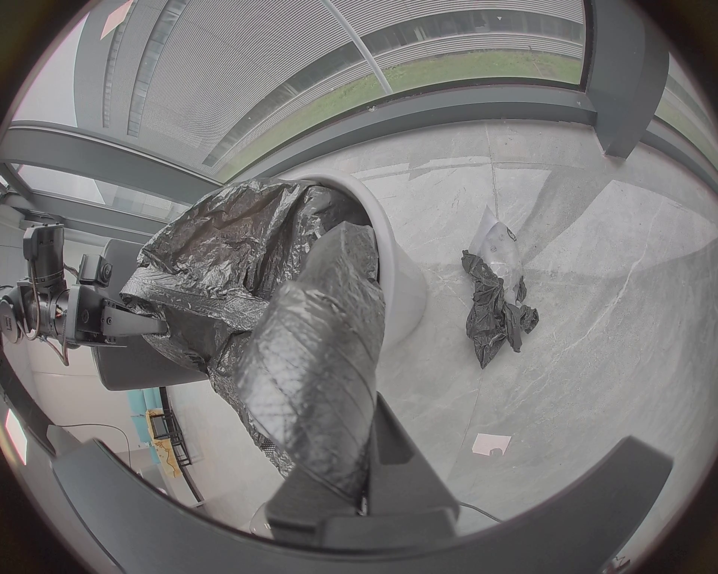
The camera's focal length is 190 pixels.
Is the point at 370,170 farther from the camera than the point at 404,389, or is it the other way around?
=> The point at 370,170.
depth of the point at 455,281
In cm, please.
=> 31.2 centimetres.
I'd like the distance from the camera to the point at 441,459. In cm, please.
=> 28.3 centimetres.
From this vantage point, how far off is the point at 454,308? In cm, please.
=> 31.0 centimetres.
